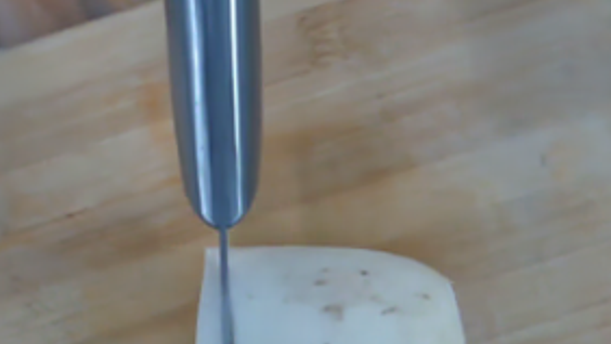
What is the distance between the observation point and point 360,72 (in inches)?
12.72

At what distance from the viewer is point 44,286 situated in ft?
1.053

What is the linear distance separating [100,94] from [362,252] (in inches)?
3.99

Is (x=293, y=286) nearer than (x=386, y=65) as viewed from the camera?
Yes

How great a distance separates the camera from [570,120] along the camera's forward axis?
0.328 m

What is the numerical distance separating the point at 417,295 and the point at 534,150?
0.078 metres

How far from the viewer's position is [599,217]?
33.1cm

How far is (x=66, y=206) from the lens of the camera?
1.049 ft

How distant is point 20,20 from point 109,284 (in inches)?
3.80

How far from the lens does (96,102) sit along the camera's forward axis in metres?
0.318

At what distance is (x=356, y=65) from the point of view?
0.323m

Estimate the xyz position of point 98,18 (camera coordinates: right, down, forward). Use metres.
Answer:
(-0.072, -0.053, 0.333)

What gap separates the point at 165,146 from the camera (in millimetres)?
320

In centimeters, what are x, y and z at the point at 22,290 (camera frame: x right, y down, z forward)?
(-9.4, 4.0, 32.1)

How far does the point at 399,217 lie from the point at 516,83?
0.058 metres

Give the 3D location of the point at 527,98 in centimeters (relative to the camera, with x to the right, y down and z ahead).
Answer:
(7.3, -2.4, 32.7)

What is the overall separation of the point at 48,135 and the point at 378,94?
0.360ft

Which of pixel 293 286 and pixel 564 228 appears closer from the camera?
pixel 293 286

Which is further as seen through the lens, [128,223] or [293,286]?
[128,223]

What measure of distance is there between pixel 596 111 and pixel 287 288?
0.127 meters

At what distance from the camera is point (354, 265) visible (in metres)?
0.282
